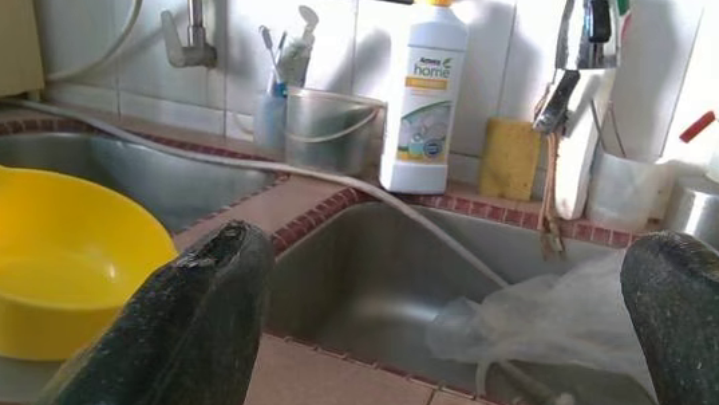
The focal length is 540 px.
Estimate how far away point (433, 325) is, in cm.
61.6
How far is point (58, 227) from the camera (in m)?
0.290
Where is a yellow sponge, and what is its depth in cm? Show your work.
Position in the image: (513, 145)
Edge pixels: (504, 197), (516, 120)
Span in the image = √((516 − 504)² + (197 − 120)²) = 78 px
Physical span ≈ 8.9 cm
Distance = focal length × physical span / span in the image = 540 × 8.9 / 78 = 61.6 cm
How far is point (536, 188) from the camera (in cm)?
63.2
